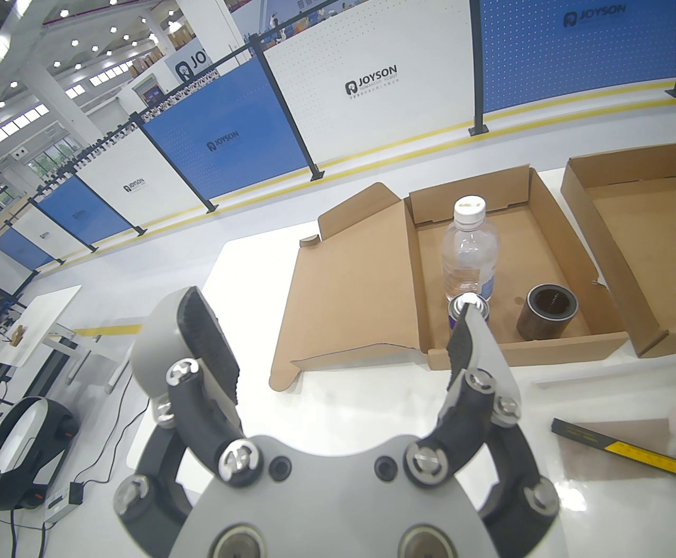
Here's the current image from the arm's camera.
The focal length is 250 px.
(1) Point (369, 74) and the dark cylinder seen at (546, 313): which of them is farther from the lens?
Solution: Point (369, 74)
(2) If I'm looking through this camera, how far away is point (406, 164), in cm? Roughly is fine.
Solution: 209 centimeters
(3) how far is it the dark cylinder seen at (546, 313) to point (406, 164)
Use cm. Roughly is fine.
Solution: 214 centimeters
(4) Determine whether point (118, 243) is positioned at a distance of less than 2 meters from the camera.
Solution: Nope
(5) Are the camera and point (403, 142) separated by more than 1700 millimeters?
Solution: Yep
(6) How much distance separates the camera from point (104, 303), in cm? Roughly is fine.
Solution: 277 centimeters
